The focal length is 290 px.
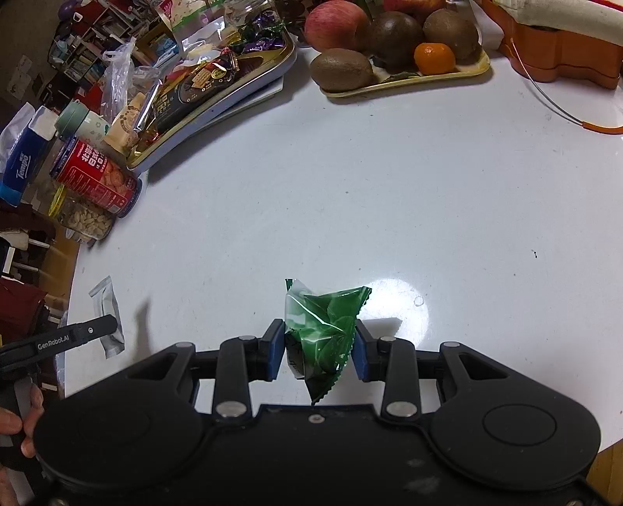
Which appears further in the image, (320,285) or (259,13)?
(259,13)

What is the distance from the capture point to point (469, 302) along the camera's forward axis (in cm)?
16.7

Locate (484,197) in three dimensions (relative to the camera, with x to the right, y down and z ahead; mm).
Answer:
(122, -42, 186)

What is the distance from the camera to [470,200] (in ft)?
0.622

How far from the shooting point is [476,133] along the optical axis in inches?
8.05

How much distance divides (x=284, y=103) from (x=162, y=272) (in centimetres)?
24.9

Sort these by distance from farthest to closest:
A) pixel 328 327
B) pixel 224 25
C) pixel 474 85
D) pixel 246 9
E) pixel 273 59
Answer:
1. pixel 246 9
2. pixel 224 25
3. pixel 273 59
4. pixel 474 85
5. pixel 328 327

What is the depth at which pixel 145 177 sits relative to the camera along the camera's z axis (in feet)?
1.362

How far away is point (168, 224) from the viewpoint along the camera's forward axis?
33.0 centimetres

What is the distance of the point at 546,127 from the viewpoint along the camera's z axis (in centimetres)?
17.7

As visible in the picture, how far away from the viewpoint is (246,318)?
0.761 feet

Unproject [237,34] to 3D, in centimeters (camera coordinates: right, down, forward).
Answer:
(-11.9, -32.4, 32.6)

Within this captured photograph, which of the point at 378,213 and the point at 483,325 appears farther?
the point at 378,213

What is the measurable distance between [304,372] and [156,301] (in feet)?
0.796

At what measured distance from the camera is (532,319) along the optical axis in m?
0.145

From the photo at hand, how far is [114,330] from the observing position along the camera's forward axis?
0.221 meters

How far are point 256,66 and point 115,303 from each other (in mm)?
311

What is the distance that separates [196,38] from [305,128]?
0.890 ft

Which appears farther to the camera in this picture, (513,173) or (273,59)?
(273,59)

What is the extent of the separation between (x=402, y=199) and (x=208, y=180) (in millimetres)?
230

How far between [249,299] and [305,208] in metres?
0.092

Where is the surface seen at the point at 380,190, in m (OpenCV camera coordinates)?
(0.049, -0.051, 0.224)

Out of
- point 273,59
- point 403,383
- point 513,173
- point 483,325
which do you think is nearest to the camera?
point 403,383
